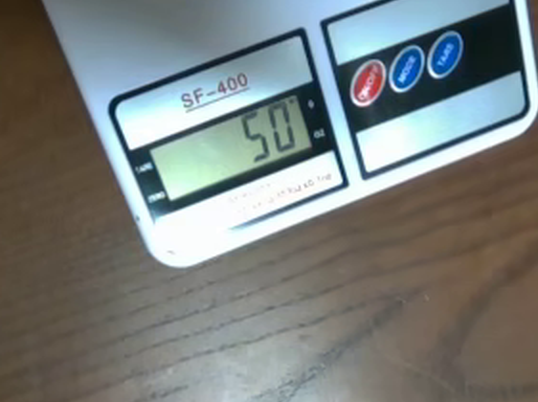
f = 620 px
Q1. I'm wondering whether the display at [249, 140] is less wide than 3 cm. Reply YES or NO.
A1. YES

Q2. How long is the display at [249, 140]? Give it in centimeters. Number only.
A2. 5.1

Q3. Camera-to-scale at [291, 90] range? Give it in centimeters. Number only.
A3. 20.5

